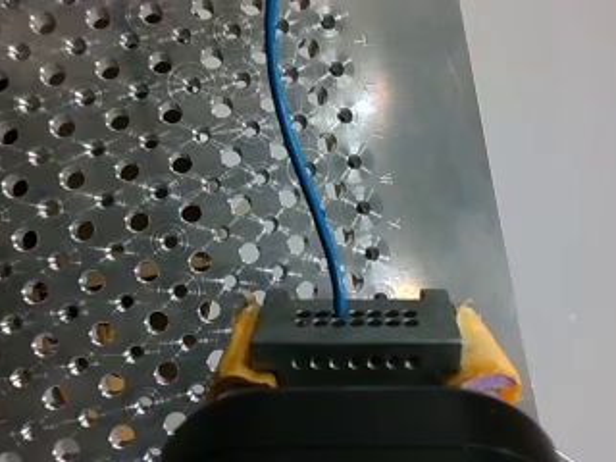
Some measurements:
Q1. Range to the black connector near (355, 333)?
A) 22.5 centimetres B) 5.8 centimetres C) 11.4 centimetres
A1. C

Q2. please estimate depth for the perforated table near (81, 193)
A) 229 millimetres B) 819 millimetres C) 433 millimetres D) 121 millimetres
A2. A

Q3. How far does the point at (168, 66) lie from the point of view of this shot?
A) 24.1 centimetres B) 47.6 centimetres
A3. A

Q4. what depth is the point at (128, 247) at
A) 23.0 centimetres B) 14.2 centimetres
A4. A

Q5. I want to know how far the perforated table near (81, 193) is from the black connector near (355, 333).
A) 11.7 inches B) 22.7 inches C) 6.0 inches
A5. C

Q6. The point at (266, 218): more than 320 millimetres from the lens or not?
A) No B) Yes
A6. A

